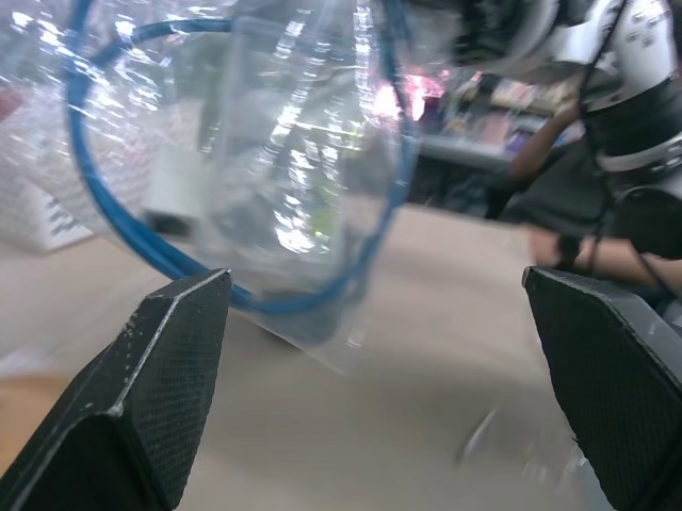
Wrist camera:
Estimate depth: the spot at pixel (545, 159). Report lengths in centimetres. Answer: Roughly 100.9 centimetres from the viewpoint.
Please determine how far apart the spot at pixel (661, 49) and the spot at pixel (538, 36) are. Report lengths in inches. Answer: About 3.2 inches apart.
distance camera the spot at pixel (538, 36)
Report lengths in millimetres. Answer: 241 millimetres.
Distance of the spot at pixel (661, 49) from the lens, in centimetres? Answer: The spot at pixel (661, 49) sits about 25.3 centimetres away.
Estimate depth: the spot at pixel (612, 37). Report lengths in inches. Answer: Somewhere near 9.9 inches.
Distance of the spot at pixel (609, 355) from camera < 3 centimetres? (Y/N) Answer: N.
